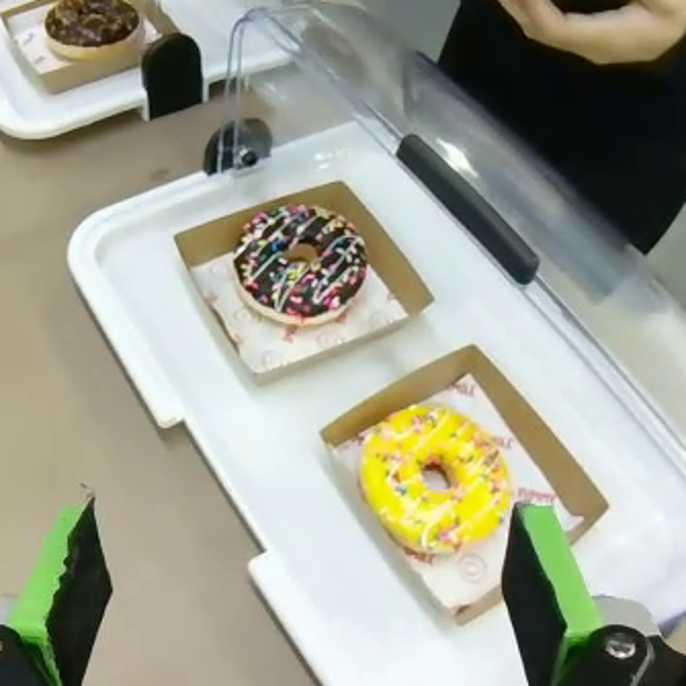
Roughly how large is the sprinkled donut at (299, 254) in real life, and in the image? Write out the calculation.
Actual span ≈ 9.1 cm
Opposite edges: (234, 265), (367, 265)
Span in the image = 367 - 234 = 133 px
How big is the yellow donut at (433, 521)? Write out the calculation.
Actual span ≈ 9.0 cm
Opposite edges: (402, 411), (468, 543)
Span in the image = √((468 - 402)² + (543 - 411)²) = 148 px
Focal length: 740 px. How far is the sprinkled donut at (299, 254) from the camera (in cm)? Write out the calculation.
Distance = focal length · actual span / span in the image = 740 · 9.1 / 133 = 50.6 cm
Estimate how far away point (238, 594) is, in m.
0.411
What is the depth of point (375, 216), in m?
0.587
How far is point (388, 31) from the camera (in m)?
0.459
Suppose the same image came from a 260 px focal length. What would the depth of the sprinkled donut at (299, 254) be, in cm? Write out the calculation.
Distance = focal length · actual span / span in the image = 260 · 9.1 / 133 = 17.8 cm
